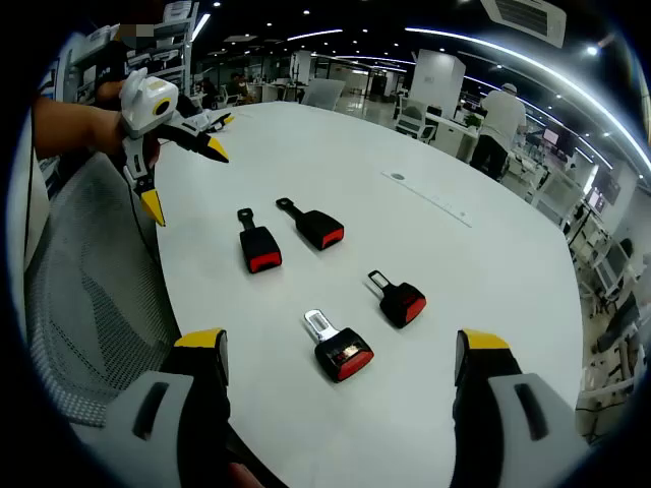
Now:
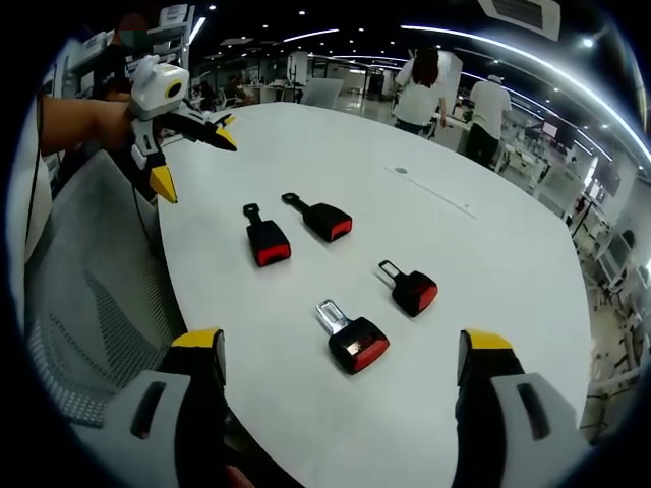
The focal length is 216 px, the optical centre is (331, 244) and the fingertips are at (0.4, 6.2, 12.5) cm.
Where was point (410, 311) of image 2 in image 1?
[397, 323]
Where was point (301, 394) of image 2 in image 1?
[289, 400]
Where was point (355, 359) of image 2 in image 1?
[339, 368]
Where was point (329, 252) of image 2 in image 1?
[320, 260]
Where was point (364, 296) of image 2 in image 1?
[352, 306]
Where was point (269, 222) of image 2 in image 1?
[261, 228]
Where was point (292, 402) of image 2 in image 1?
[280, 407]
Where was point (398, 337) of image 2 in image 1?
[383, 348]
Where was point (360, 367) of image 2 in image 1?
[344, 376]
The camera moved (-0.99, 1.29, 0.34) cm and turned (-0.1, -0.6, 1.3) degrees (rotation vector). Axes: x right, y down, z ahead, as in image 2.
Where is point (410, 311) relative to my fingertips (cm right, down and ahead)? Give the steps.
Same point in image 1: (397, 323)
Lens distortion: small
With the camera's turn undone = (397, 323) rotated by (0.1, 0.6, -1.3) degrees = (401, 321)
Disparity in y = 321 - 311 = 10 px
Pixels from centre = 321 - 244 = 77 px
Depth = (focal length * move down - pixels from centre * move ahead) / disparity = (216 * 1.29 - 77 * 0.34) / 10 = (278.64 - 26.18) / 10 = 252.46 / 10 = 25.2 cm
Right of the camera ≈ 10.0 cm
Down from the camera ≈ 8.6 cm
From the fingertips = (right, down, depth) - fingertips = (10.0, 8.6, 25.2) - (0.4, 6.2, 12.5) = (9.6, 2.4, 12.7) cm
Would closing now pinch that exact spot? no
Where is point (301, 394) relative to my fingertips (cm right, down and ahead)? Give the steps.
Same point in image 1: (289, 400)
Lens distortion: too large to triangulate
Depth ≈ 17.3 cm
Right of the camera ≈ -3.0 cm
Down from the camera ≈ 14.9 cm
From the fingertips = (right, down, depth) - fingertips = (-3.0, 14.9, 17.3) - (0.4, 6.2, 12.5) = (-3.4, 8.7, 4.8) cm
Would closing now pinch that exact spot? no
